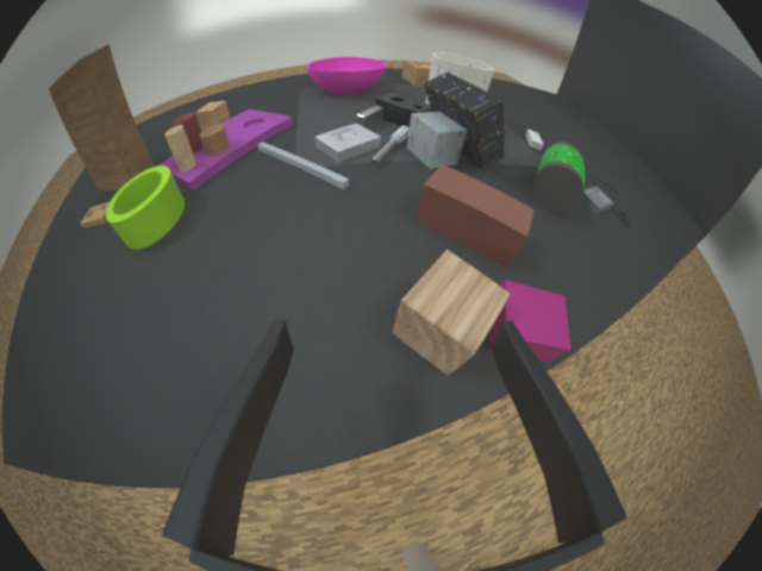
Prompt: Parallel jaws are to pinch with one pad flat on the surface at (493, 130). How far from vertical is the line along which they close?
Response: about 90°

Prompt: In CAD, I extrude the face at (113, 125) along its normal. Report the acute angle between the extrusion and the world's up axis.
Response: about 90°

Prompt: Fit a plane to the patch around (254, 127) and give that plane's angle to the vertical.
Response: about 84°

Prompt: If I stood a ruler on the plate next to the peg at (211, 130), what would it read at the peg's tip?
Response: about 0.033 meters

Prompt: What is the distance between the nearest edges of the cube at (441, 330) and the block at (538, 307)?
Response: about 0.008 meters

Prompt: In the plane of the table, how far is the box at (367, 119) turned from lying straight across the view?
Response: about 58°

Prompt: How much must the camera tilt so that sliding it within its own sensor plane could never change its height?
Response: about 32°

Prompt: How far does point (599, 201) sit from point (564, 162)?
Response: about 0.160 meters

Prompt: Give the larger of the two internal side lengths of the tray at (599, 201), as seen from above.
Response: about 0.060 meters

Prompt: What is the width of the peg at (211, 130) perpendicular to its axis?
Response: about 0.038 meters

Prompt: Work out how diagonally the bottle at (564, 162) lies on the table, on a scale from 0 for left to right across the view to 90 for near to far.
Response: about 55°

